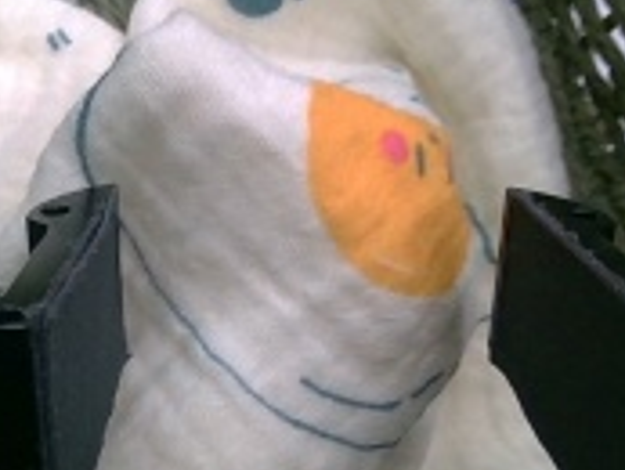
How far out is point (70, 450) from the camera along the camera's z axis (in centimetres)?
7.4

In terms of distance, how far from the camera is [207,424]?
0.100 m

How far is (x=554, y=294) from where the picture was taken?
0.303 ft

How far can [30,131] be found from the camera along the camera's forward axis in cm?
12.3

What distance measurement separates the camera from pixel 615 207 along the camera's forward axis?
0.182 metres

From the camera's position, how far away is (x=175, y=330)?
10.2cm

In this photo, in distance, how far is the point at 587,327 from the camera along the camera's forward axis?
85 mm

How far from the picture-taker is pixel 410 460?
0.137 meters

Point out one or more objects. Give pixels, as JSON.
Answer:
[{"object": "cloth", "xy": [283, 247]}]
